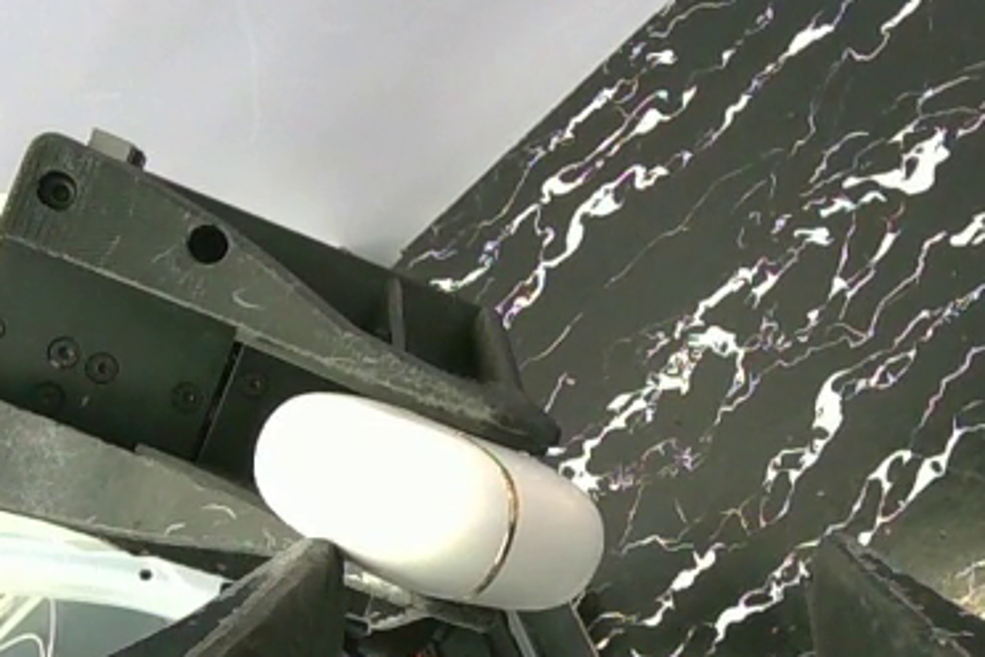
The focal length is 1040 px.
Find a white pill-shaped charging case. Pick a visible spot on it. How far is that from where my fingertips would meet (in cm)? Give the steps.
Where the fingertips would meet: pixel (569, 551), depth ≈ 14.9 cm
White pill-shaped charging case: pixel (456, 517), depth ≈ 14.3 cm
Forward = object depth − fingertip depth = 14.3 − 14.9 = -0.6 cm
Right of the fingertips ≈ -1.5 cm
Down from the fingertips ≈ -0.5 cm
Straight-line distance = √(forward² + right² + down²) = √((-0.6)² + (-1.5)² + (-0.5)²) = 1.7 cm
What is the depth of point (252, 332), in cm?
18.9
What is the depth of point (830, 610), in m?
0.134
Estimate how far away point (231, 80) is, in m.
0.663
